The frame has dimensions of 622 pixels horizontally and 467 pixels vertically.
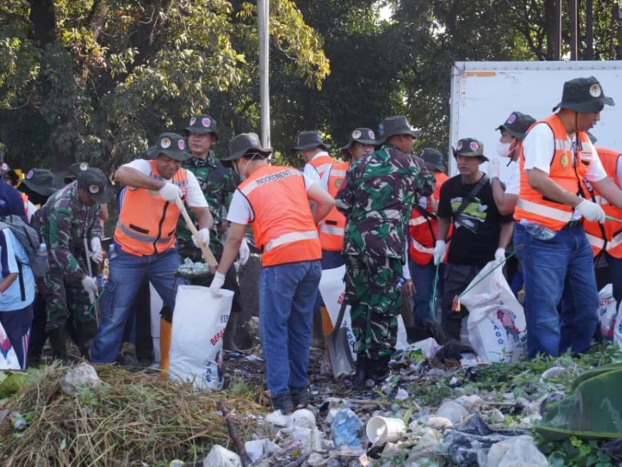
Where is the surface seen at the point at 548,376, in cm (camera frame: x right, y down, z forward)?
(129, 77, 511)

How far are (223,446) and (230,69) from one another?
10.3 m

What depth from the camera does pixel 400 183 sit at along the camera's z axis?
6.32 meters

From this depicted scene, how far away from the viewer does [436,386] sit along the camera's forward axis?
5.49m

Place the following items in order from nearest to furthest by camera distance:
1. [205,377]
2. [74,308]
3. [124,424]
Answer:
[124,424]
[205,377]
[74,308]

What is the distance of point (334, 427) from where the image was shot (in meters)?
4.69

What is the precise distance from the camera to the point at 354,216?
6.41 metres

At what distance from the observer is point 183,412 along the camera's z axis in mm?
4688

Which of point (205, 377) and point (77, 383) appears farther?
point (205, 377)

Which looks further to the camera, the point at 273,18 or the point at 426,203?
the point at 273,18

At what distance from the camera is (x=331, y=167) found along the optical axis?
7.78 meters

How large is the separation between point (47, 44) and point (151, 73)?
5.52 ft

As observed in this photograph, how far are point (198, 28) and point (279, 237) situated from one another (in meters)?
9.50

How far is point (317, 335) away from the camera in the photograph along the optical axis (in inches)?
317

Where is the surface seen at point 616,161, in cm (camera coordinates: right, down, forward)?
(200, -47, 620)

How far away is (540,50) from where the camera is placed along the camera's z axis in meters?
20.9

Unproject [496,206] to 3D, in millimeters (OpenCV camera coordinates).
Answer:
(1364, -202, 6937)

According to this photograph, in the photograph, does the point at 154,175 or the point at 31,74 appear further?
the point at 31,74

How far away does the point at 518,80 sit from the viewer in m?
9.82

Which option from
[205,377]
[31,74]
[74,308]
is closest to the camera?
[205,377]

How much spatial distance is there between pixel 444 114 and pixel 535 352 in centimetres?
1332

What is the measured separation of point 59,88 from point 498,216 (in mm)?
8571

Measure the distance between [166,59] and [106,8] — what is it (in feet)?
4.89
